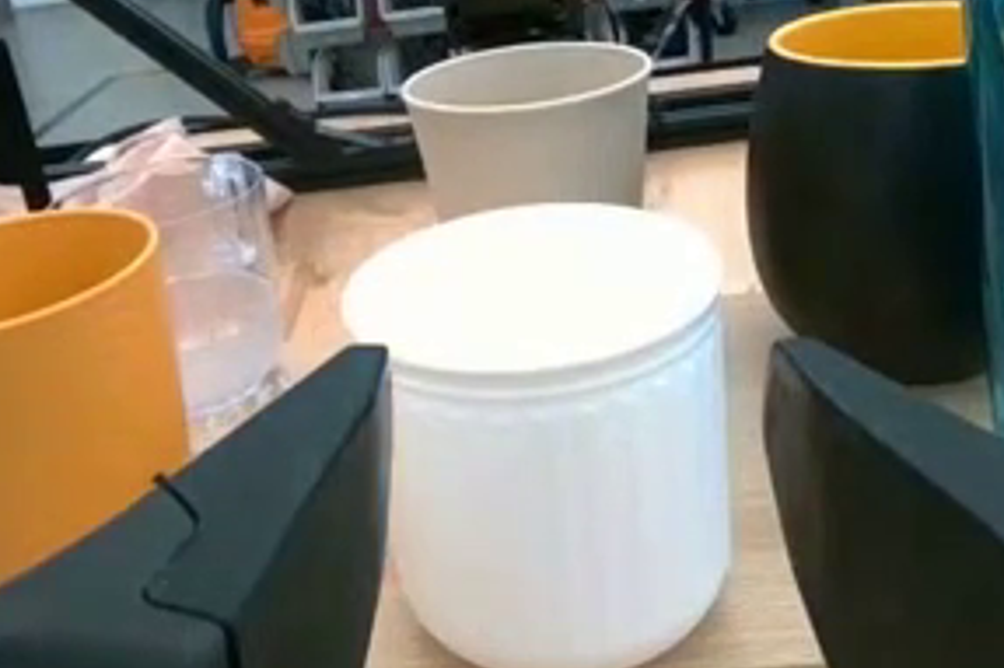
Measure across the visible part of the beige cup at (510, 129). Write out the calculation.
Physical span ~ 7.0 cm
Endpoints: (417, 137), (644, 120)
Span in pixels = sqrt((644 - 417)**2 + (137 - 120)**2) = 228 px
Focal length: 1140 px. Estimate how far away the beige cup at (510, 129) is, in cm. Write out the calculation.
Depth = focal length * physical span / span in pixels = 1140 * 7.0 / 228 = 35.0 cm
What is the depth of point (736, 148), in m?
0.742
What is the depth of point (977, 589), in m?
0.070
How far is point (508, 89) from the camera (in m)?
0.404
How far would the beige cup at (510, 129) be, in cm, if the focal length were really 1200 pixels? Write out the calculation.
Depth = focal length * physical span / span in pixels = 1200 * 7.0 / 228 = 36.8 cm
